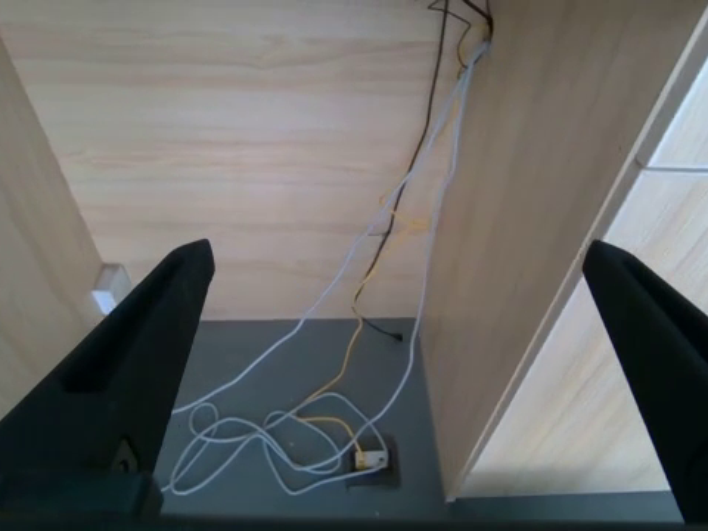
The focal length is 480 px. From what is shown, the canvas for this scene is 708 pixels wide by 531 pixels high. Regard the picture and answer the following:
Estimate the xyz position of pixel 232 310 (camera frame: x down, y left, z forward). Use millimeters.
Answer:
(115, 303, 1259)

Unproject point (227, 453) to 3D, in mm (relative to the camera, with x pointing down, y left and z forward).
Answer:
(400, 266, 1060)

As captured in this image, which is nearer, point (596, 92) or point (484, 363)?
point (596, 92)

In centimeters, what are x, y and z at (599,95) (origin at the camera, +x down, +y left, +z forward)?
(-16.2, -23.4, 47.3)

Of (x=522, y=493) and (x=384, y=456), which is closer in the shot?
(x=522, y=493)

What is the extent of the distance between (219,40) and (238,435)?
778 mm

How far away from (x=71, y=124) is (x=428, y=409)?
0.912 m

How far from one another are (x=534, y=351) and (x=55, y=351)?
2.747ft

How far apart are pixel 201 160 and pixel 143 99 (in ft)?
0.457

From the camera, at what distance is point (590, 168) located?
1.593 ft

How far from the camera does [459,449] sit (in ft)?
2.971

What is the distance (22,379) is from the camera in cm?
84.4

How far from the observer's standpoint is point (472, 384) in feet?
2.752

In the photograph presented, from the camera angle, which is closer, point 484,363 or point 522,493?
point 484,363

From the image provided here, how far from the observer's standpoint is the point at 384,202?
103.4cm

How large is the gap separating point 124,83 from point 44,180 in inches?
9.05

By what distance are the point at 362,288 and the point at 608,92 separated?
813 mm

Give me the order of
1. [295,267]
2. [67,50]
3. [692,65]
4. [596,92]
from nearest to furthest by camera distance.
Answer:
[692,65] < [596,92] < [67,50] < [295,267]

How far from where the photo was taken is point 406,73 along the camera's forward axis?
0.846m

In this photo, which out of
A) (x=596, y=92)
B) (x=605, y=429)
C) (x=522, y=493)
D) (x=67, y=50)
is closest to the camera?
(x=596, y=92)

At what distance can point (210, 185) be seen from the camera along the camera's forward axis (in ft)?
3.266

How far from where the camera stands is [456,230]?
0.934 metres

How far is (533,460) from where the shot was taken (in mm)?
819
